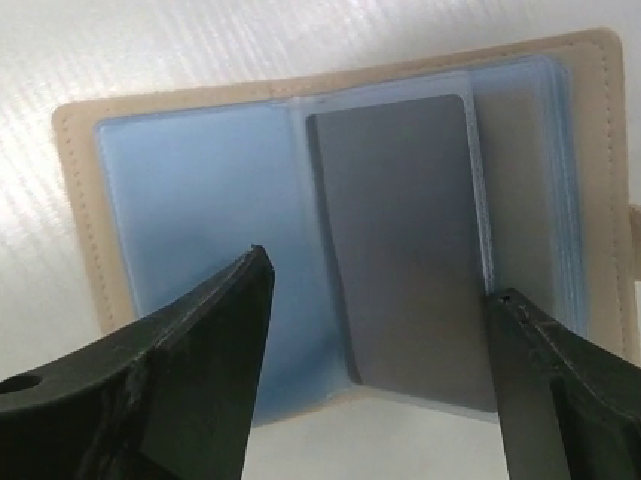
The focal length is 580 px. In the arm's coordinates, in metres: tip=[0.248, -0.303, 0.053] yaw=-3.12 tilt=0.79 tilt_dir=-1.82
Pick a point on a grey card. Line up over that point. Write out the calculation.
Grey card: pixel (393, 161)
Where the gripper would land: (357, 283)
Gap right in the image ≈ 0.008 m
Gap up in the image ≈ 0.035 m
Image right, in the arm's axes = (cos(yaw), sin(yaw)) = (cos(-3.12), sin(-3.12)) = (-1.000, -0.022)
Image up, in the arm's axes = (-sin(yaw), cos(yaw)) = (0.022, -1.000)
Move = gap right · image right + gap up · image up = 0.008 · (-1.000, -0.022) + 0.035 · (0.022, -1.000) = (-0.007, -0.035) m
Goal = tip + move = (0.248, -0.303) + (-0.007, -0.035) = (0.241, -0.338) m
Distance to move = √((-0.007)² + (-0.035)²) = 0.036 m
Already lined up (within 0.02 m)? 0.036 ≥ 0.02, so no
